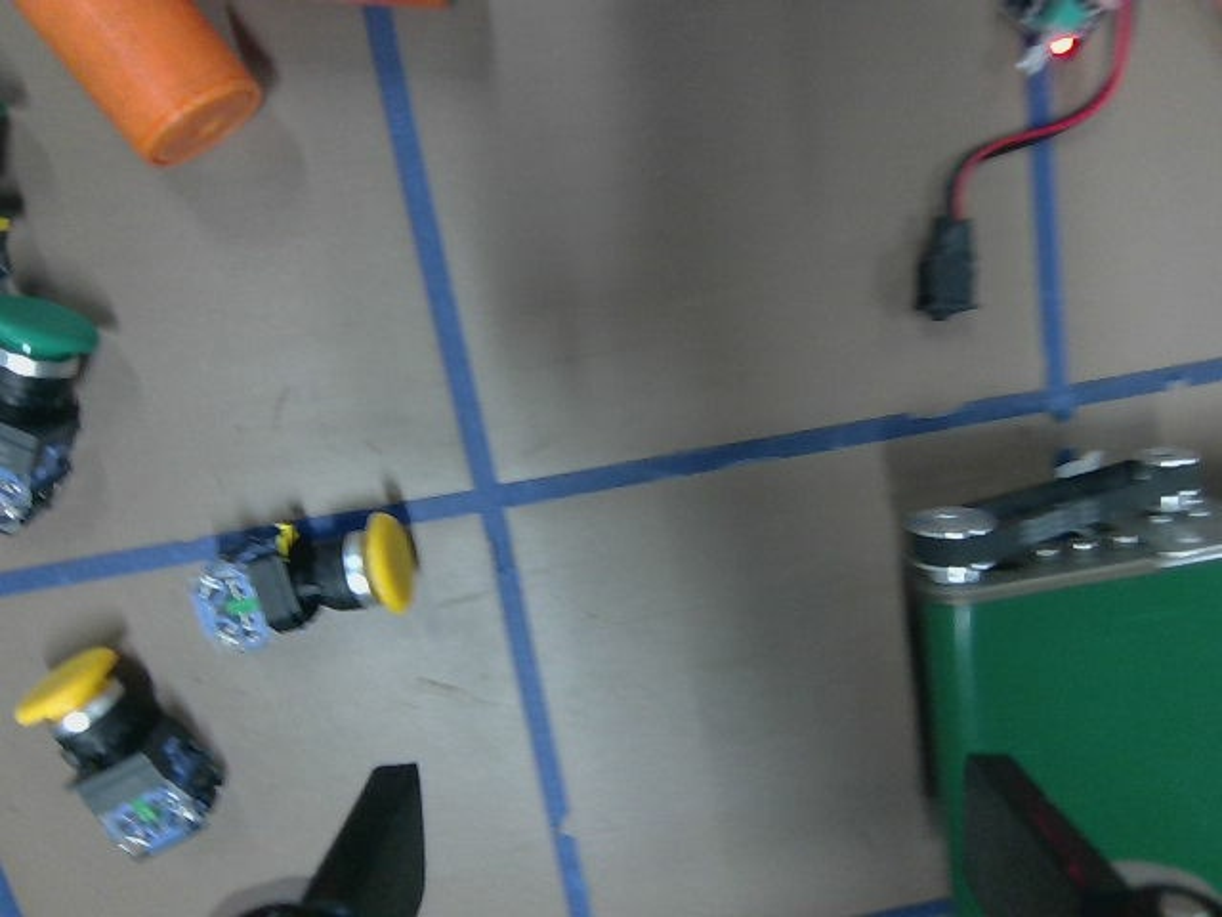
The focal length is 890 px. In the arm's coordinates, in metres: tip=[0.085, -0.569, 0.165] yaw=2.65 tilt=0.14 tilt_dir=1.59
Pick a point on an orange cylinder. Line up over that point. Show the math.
Orange cylinder: pixel (149, 58)
Spot straight below the gripper: (616, 495)
Gap right in the image ≈ -0.138 m
Gap up in the image ≈ 0.153 m
Image right, in the arm's axes = (cos(yaw), sin(yaw)) = (cos(2.65), sin(2.65)) = (-0.882, 0.472)
Image up, in the arm's axes = (-sin(yaw), cos(yaw)) = (-0.472, -0.882)
Move = gap right * image right + gap up * image up = -0.138 * (-0.882, 0.472) + 0.153 * (-0.472, -0.882) = (0.050, -0.200) m
New position = tip + move = (0.085, -0.569) + (0.050, -0.200) = (0.135, -0.769) m
Distance to move = sqrt(0.050^2 + (-0.200)^2) = 0.206 m
Lined up already (within 0.02 m)? 0.206 >= 0.02, so no
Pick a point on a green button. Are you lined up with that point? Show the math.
Green button: pixel (41, 329)
Spot straight below the gripper: (616, 495)
Gap right in the image ≈ -0.191 m
Gap up in the image ≈ 0.073 m
Image right, in the arm's axes = (cos(yaw), sin(yaw)) = (cos(2.65), sin(2.65)) = (-0.882, 0.472)
Image up, in the arm's axes = (-sin(yaw), cos(yaw)) = (-0.472, -0.882)
Move = gap right * image right + gap up * image up = -0.191 * (-0.882, 0.472) + 0.073 * (-0.472, -0.882) = (0.134, -0.155) m
New position = tip + move = (0.085, -0.569) + (0.134, -0.155) = (0.219, -0.724) m
Distance to move = sqrt(0.134^2 + (-0.155)^2) = 0.205 m
Lined up (within 0.02 m)? 0.205 >= 0.02, so no
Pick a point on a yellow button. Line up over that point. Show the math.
Yellow button: pixel (79, 679)
Spot straight below the gripper: (616, 495)
Gap right in the image ≈ -0.203 m
Gap up in the image ≈ -0.057 m
Image right, in the arm's axes = (cos(yaw), sin(yaw)) = (cos(2.65), sin(2.65)) = (-0.882, 0.472)
Image up, in the arm's axes = (-sin(yaw), cos(yaw)) = (-0.472, -0.882)
Move = gap right * image right + gap up * image up = -0.203 * (-0.882, 0.472) + (-0.057) * (-0.472, -0.882) = (0.206, -0.046) m
New position = tip + move = (0.085, -0.569) + (0.206, -0.046) = (0.291, -0.615) m
Distance to move = sqrt(0.206^2 + (-0.046)^2) = 0.211 m
Lined up already (within 0.02 m)? 0.211 >= 0.02, so no
